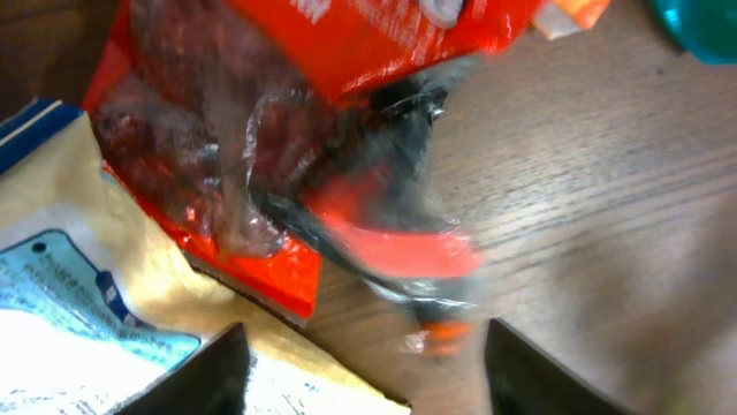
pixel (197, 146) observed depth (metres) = 0.120
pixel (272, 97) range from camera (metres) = 0.108
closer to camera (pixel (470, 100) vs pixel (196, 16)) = pixel (196, 16)
